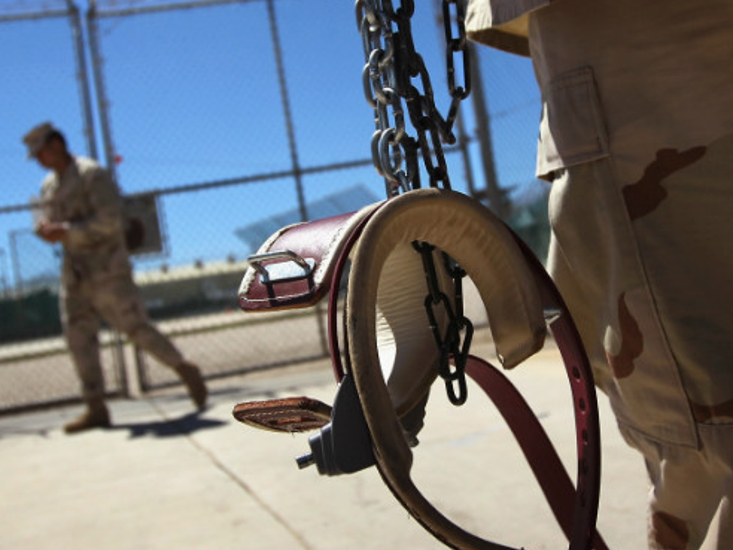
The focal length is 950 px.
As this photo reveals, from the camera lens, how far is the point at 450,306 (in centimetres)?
99

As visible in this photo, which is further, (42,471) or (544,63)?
(42,471)

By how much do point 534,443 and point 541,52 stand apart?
504 mm

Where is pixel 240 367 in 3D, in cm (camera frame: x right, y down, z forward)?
(-99, 74, 774)

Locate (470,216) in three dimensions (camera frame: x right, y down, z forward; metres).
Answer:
(0.10, -0.06, 0.94)

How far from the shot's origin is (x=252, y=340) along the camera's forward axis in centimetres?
1254

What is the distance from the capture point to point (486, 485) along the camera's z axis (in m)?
2.53

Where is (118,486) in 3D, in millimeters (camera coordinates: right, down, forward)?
(-816, 701, 3260)

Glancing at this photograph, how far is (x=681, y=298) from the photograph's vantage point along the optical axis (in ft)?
3.33

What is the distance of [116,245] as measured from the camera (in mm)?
5541

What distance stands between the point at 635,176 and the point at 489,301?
218 millimetres

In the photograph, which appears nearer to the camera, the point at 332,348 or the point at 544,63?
the point at 332,348

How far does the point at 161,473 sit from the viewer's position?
3374 millimetres

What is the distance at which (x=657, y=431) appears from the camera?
108 cm

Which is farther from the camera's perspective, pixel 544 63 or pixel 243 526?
pixel 243 526

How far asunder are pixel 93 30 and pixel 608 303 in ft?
20.2

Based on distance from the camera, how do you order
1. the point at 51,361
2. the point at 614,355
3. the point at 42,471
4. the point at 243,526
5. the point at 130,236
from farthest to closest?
the point at 51,361
the point at 130,236
the point at 42,471
the point at 243,526
the point at 614,355

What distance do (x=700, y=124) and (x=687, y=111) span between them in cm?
2

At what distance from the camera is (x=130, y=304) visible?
549 centimetres

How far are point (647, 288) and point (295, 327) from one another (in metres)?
11.5

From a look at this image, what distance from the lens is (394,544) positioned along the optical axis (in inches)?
83.0

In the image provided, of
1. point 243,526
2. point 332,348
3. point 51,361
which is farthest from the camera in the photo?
point 51,361

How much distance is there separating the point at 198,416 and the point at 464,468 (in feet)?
8.01
